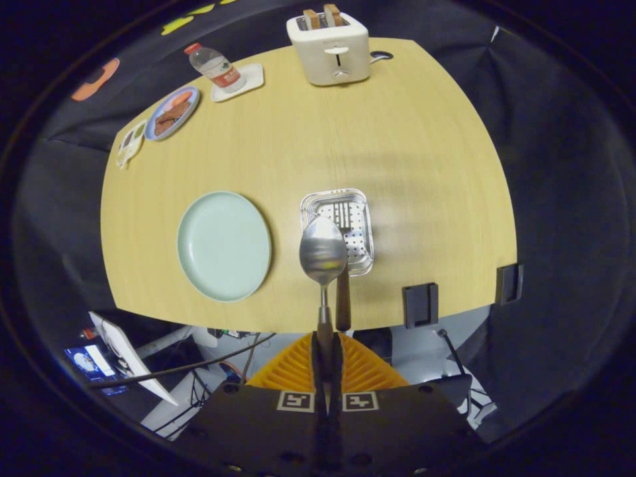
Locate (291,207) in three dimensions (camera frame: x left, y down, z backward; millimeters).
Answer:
(43, -58, -348)

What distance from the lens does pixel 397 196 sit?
0.316m

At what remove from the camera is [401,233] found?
1.036 ft

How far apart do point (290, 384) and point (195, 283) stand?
0.353 metres

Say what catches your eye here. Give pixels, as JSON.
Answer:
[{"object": "small packet", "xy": [131, 143]}, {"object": "white coaster", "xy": [248, 81]}]

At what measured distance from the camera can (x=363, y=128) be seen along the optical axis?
320 mm

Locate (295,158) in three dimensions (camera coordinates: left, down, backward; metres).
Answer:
(0.041, -0.157, -0.342)

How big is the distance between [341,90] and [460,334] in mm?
1481

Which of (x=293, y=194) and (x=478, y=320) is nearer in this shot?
(x=293, y=194)

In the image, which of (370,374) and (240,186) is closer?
(370,374)

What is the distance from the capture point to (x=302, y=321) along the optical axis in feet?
1.155

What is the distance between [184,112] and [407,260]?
616 mm

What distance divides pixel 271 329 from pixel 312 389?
0.324 meters

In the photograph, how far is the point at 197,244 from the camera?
367mm

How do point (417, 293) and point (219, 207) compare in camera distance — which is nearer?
point (417, 293)

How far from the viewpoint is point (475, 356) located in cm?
86.9

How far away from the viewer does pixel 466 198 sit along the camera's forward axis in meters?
0.295

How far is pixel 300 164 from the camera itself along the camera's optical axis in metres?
0.341
